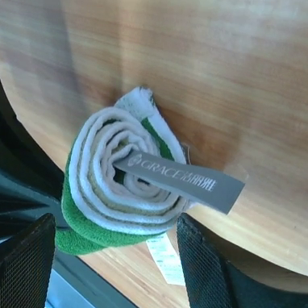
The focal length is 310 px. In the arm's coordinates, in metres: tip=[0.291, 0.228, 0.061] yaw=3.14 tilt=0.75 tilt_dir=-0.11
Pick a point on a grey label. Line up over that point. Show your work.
Grey label: at (187, 180)
Where the gripper would land: (116, 222)
Offset right in the picture ≈ 0.023 m
Offset up in the picture ≈ 0.031 m
Picture right, in the arm's axes = (cos(yaw), sin(yaw)) = (cos(3.14), sin(3.14)) = (-1.000, 0.002)
Picture up, in the arm's axes = (-sin(yaw), cos(yaw)) = (-0.002, -1.000)
Move = offset right * picture right + offset up * picture up = 0.023 * (-1.000, 0.002) + 0.031 * (-0.002, -1.000) = (-0.023, -0.031) m
Target = tip + move = (0.291, 0.228) + (-0.023, -0.031) = (0.268, 0.197) m
Length of the move = sqrt((-0.023)^2 + (-0.031)^2) = 0.039 m
Lined up to begin with (within 0.02 m)? 0.039 >= 0.02, so no
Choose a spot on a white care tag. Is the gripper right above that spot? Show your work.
White care tag: at (165, 257)
Where the gripper would land: (116, 222)
Offset right in the picture ≈ 0.003 m
Offset up in the picture ≈ -0.089 m
Picture right, in the arm's axes = (cos(yaw), sin(yaw)) = (cos(3.14), sin(3.14)) = (-1.000, 0.002)
Picture up, in the arm's axes = (-sin(yaw), cos(yaw)) = (-0.002, -1.000)
Move = offset right * picture right + offset up * picture up = 0.003 * (-1.000, 0.002) + (-0.089) * (-0.002, -1.000) = (-0.003, 0.089) m
Target = tip + move = (0.291, 0.228) + (-0.003, 0.089) = (0.288, 0.317) m
Length of the move = sqrt((-0.003)^2 + 0.089^2) = 0.089 m
Lined up (within 0.02 m)? 0.089 >= 0.02, so no
